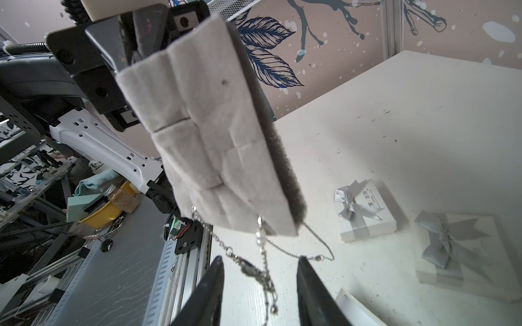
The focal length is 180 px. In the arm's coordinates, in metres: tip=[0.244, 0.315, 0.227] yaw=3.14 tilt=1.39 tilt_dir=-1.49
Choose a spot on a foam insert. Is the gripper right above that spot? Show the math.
Foam insert: at (211, 127)
Where the gripper would land: (260, 265)
Error right in the image: about 0.013 m (measured parallel to the ground, though from here the point appears left of the landing spot)
Error up in the image: about 0.010 m
Image right, in the arm's axes = (cos(yaw), sin(yaw)) = (cos(3.14), sin(3.14)) = (-1.000, 0.002)
Image up, in the arm's axes = (-sin(yaw), cos(yaw)) = (-0.002, -1.000)
Move = error right * image right + error up * image up = 0.013 * (-1.000, 0.002) + 0.010 * (-0.002, -1.000) = (-0.013, -0.010) m
Goal = tip + move = (0.244, 0.315) + (-0.013, -0.010) = (0.231, 0.305) m
Distance to move = sqrt((-0.013)^2 + (-0.010)^2) = 0.016 m
Lined up (within 0.02 m)? 0.016 < 0.02, so yes
